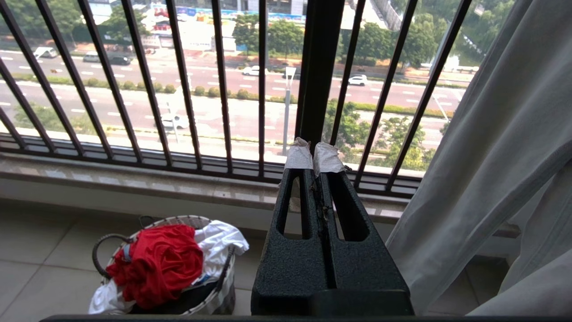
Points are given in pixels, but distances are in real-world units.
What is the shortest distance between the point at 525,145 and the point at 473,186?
10.7cm

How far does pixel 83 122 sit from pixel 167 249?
71.9 cm

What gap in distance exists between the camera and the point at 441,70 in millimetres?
832

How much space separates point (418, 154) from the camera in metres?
1.064

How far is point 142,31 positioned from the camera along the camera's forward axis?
0.858 meters

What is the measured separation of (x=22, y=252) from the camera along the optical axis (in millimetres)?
1208

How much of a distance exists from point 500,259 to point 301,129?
1.007 meters

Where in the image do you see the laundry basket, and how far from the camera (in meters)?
(179,220), 0.976 meters

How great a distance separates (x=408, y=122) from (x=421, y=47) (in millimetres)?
255

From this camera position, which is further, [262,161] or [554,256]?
[262,161]

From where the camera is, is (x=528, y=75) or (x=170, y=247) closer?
(x=528, y=75)

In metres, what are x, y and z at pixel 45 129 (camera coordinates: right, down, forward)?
(-1.009, -0.127, 1.200)

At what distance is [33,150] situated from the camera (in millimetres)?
1208

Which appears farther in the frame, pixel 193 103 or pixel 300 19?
pixel 193 103

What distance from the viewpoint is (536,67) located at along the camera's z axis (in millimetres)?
382

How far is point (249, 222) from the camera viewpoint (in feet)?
3.997

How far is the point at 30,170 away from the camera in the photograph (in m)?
1.196

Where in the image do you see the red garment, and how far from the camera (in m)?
(157, 264), 0.753 m

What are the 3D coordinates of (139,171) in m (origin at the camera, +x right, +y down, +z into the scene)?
(-0.618, 0.048, 1.204)
